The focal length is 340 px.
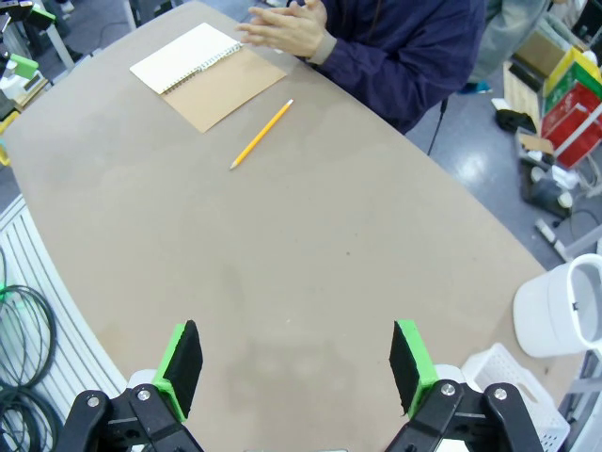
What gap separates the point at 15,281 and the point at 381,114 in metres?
0.877

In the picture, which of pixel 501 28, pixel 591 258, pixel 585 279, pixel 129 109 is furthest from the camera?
pixel 501 28

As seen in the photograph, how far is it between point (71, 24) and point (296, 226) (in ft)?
9.989

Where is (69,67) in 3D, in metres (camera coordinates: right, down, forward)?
(-1.500, -1.084, 1.658)

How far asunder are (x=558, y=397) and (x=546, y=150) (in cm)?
178.3

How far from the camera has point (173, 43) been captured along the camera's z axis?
2.124 feet

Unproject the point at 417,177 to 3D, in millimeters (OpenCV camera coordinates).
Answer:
(195, -96, 547)

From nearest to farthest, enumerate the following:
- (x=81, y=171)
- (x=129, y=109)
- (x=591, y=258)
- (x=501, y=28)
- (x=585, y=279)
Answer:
(x=591, y=258) → (x=585, y=279) → (x=81, y=171) → (x=129, y=109) → (x=501, y=28)

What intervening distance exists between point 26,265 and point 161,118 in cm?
45.7

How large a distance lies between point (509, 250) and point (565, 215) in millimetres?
1581

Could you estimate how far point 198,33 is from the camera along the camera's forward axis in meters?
0.661

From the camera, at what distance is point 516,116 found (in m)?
1.740

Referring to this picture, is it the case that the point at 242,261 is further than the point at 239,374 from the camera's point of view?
Yes

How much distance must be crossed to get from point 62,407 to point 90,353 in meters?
0.141

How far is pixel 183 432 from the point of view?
0.243 ft

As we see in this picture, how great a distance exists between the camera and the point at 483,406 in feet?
0.274

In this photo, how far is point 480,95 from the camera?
185.3 centimetres

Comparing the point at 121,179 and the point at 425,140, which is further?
the point at 425,140

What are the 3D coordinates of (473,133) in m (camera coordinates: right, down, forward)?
(0.985, -0.580, 1.726)

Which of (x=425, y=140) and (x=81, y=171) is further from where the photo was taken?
(x=425, y=140)

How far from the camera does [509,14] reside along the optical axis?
1.215 m

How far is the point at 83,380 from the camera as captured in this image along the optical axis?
525 millimetres

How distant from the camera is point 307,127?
0.572 metres
